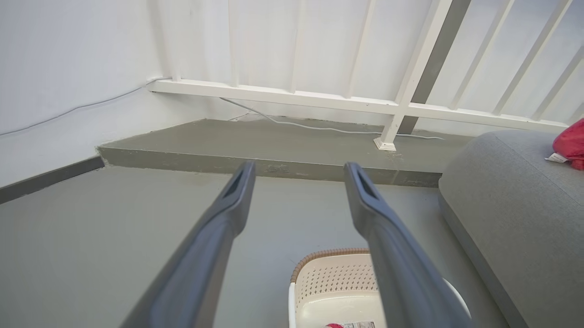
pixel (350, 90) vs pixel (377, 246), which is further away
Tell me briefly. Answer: Between pixel (350, 90) and pixel (377, 246), the one lying at greater depth is pixel (350, 90).
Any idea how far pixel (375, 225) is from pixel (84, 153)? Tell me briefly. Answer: The Euclidean distance from pixel (375, 225) to pixel (84, 153) measures 93.0 centimetres.
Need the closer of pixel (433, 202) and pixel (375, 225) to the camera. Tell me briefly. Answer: Of pixel (433, 202) and pixel (375, 225), the camera is closer to pixel (375, 225).
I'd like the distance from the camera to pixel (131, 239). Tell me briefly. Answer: Pixel (131, 239) appears at a camera distance of 55.5 centimetres.
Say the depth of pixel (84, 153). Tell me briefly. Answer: The distance between the lens and pixel (84, 153) is 68.9 centimetres.
